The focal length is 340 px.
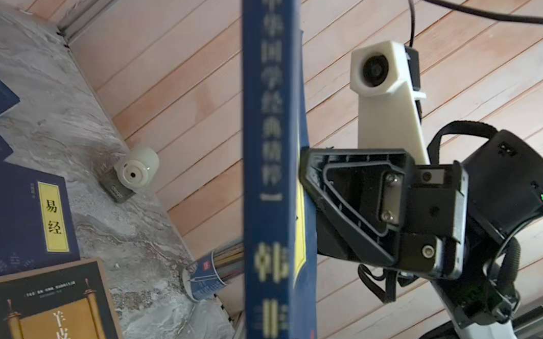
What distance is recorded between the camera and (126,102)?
30.30 inches

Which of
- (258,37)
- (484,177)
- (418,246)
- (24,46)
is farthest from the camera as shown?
(24,46)

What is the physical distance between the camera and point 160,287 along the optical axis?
0.57 meters

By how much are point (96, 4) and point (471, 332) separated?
855 mm

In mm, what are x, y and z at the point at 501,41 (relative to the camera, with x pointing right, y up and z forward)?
(443, 233, 659)

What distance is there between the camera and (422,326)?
0.75 meters

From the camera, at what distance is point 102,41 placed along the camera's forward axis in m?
0.76

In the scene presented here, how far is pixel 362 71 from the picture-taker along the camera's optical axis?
238 mm

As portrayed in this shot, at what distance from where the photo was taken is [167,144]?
2.536ft

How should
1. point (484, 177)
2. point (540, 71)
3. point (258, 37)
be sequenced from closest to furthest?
point (258, 37) → point (484, 177) → point (540, 71)

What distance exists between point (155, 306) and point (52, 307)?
189 mm

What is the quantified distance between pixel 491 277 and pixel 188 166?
620mm

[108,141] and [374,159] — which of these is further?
[108,141]

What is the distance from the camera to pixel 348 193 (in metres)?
0.21

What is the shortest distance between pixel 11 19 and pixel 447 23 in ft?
2.63

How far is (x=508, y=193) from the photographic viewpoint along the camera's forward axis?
24.9 cm

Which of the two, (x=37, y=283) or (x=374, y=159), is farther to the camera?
(x=37, y=283)

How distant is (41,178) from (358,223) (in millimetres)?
438

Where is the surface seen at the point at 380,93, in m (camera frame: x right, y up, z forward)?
(0.074, 0.049, 0.234)

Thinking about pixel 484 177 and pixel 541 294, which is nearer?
pixel 484 177

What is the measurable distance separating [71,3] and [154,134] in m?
0.30

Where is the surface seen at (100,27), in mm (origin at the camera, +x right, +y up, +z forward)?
(-381, 296, 752)

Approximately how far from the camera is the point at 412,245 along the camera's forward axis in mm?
194
